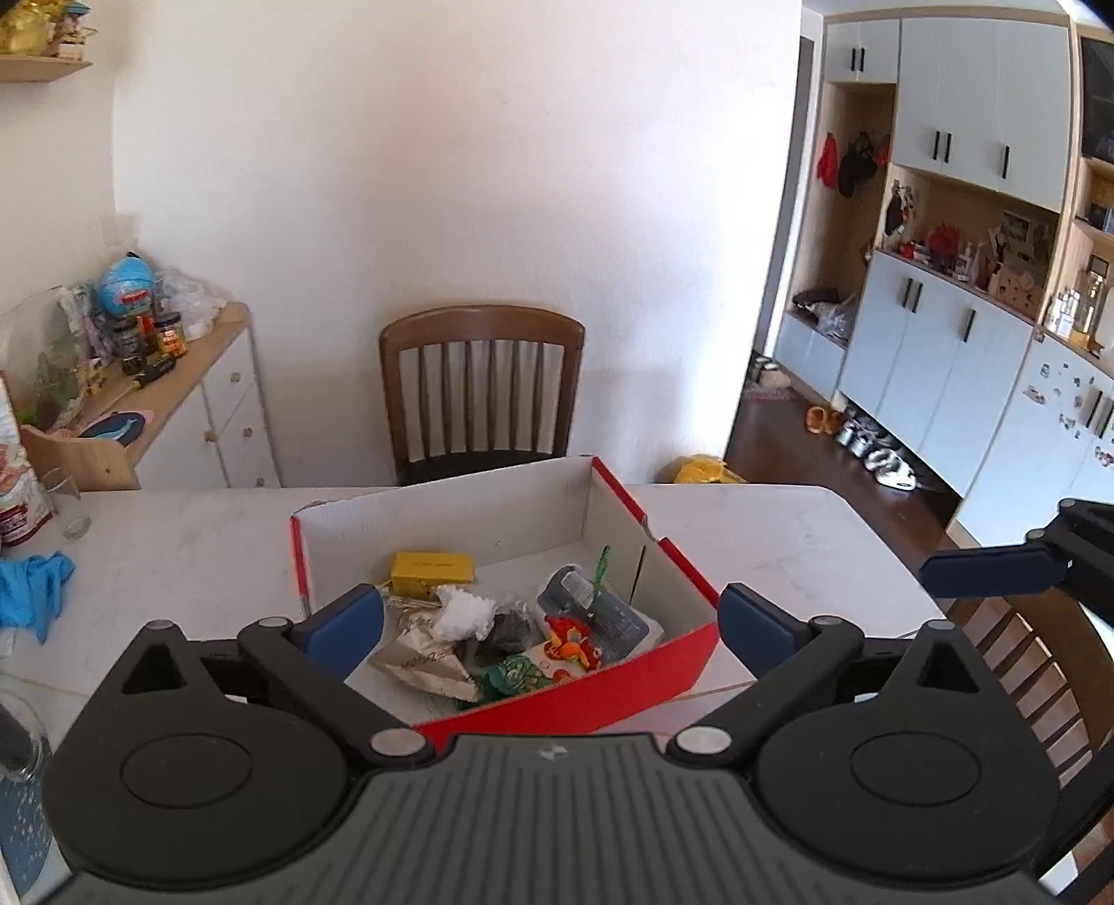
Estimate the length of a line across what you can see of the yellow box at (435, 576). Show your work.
Physical size ≈ 7.3 cm
Endpoints: (389, 576), (474, 576)
Apparent size = 474 - 389 = 85 px
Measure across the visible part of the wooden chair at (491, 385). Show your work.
Physical size ≈ 44.5 cm
Endpoints: (384, 402), (580, 372)
Apparent size = √((580 - 384)² + (402 - 372)²) = 198 px
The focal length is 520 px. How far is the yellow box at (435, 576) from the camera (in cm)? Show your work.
Distance from the camera = focal length · physical size / apparent size = 520 · 7.3 / 85 = 44.7 cm
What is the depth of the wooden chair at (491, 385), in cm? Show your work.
Distance from the camera = focal length · physical size / apparent size = 520 · 44.5 / 198 = 116.9 cm
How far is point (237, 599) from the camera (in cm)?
43.1
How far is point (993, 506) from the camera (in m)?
1.531
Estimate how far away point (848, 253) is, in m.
2.603
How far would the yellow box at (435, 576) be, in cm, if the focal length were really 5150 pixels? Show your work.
Distance from the camera = focal length · physical size / apparent size = 5150 · 7.3 / 85 = 442.3 cm
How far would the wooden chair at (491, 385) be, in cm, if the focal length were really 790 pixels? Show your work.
Distance from the camera = focal length · physical size / apparent size = 790 · 44.5 / 198 = 177.6 cm
